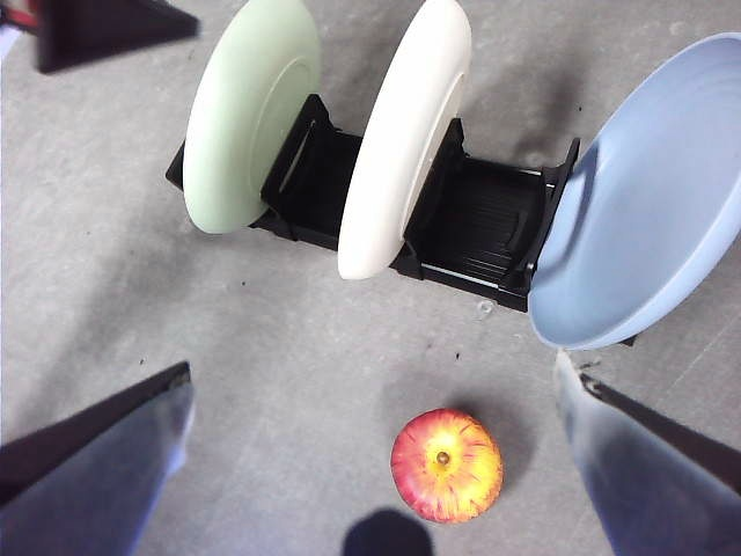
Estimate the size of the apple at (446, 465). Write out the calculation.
Physical size ≈ 6.8 cm
Endpoints: (396, 485), (497, 447)
Size in the image = √((497 − 396)² + (485 − 447)²) = 108 px
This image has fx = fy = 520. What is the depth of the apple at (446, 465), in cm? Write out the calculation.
Depth = focal length × physical size ÷ size in the image = 520 × 6.8 ÷ 108 = 32.7 cm
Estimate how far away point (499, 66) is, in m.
0.49
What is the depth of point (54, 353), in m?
0.53
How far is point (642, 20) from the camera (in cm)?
46.5
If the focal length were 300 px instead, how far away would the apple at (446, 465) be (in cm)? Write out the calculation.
Depth = focal length × physical size ÷ size in the image = 300 × 6.8 ÷ 108 = 18.9 cm
